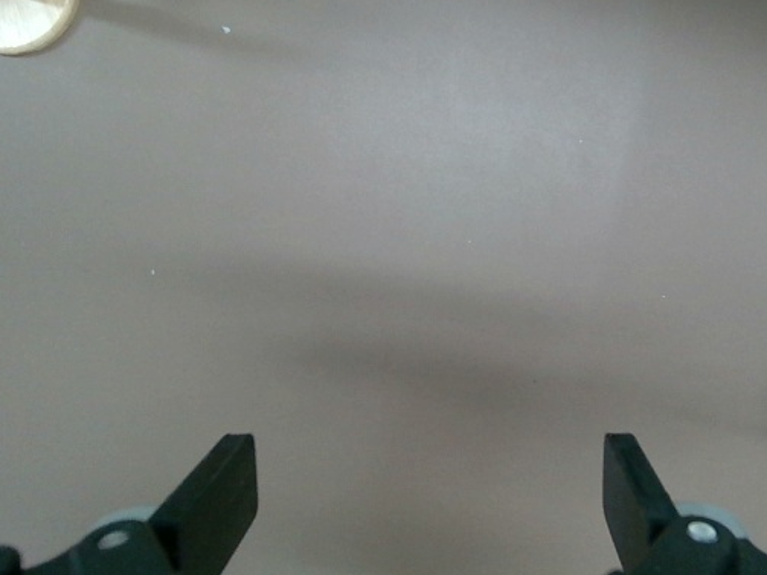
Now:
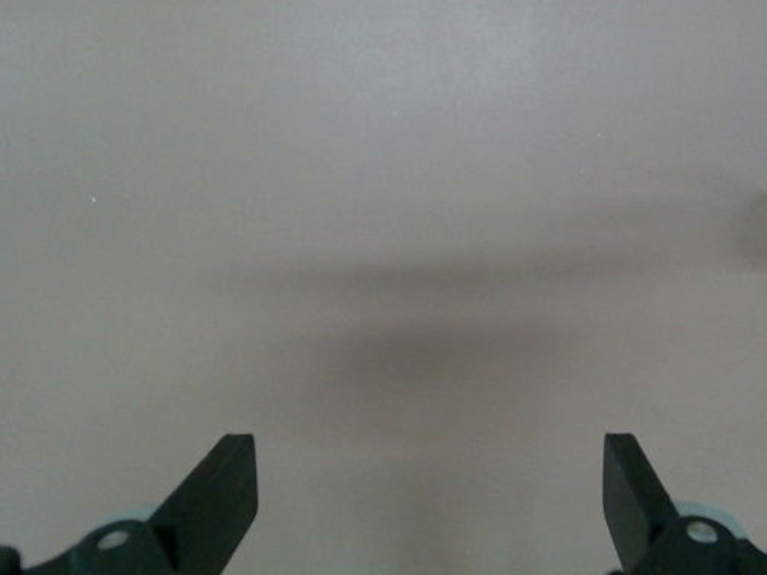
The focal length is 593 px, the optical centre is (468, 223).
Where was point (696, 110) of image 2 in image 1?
[759, 288]
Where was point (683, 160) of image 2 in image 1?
[740, 334]
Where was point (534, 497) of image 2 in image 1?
out of view
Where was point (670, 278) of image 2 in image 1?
[708, 446]
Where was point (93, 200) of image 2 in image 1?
[152, 271]
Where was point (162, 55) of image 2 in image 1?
[254, 145]
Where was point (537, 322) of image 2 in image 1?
[570, 469]
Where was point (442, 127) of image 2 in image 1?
[513, 262]
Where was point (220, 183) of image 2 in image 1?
[283, 277]
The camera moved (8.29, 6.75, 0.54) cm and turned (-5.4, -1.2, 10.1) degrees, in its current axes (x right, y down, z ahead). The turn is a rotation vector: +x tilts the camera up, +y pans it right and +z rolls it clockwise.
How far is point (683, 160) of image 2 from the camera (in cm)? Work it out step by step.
In image 1: (740, 334)
Lens distortion: small
Corrected for the turn = (740, 334) rotated by (5.4, 1.2, -10.1) degrees = (763, 228)
Parallax in x = 763 - 683 = 80 px
Pixels from centre = 763 - 468 = 295 px
Depth = (focal length × move right - pixels from centre × move ahead) / parallax = (593 × 8.29 - 295 × 0.54) / 80 = (4915.97 - 159.3) / 80 = 4756.67 / 80 = 59.5 cm
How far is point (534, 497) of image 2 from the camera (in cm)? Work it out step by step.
In image 1: out of view, so can't triangulate
Depth ≈ 65.0 cm
